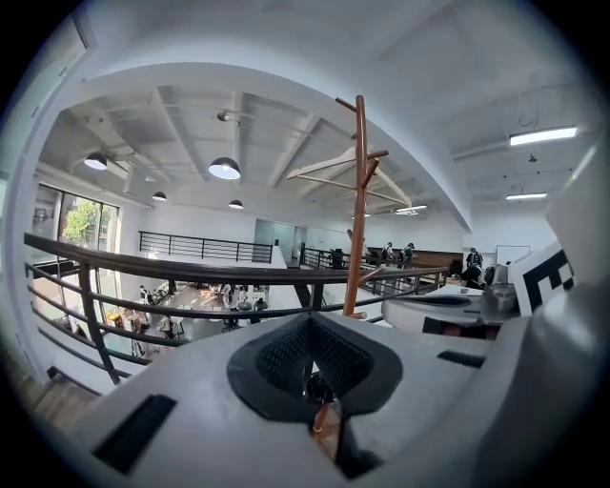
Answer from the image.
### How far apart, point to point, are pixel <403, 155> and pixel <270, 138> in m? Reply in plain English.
Taking depth into account, pixel <403, 155> and pixel <270, 138> are 3.60 meters apart.

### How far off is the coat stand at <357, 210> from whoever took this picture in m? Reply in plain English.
The camera sees the coat stand at <357, 210> at a depth of 0.42 meters.

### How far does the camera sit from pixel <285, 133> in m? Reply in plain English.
The depth of pixel <285, 133> is 3.24 meters.

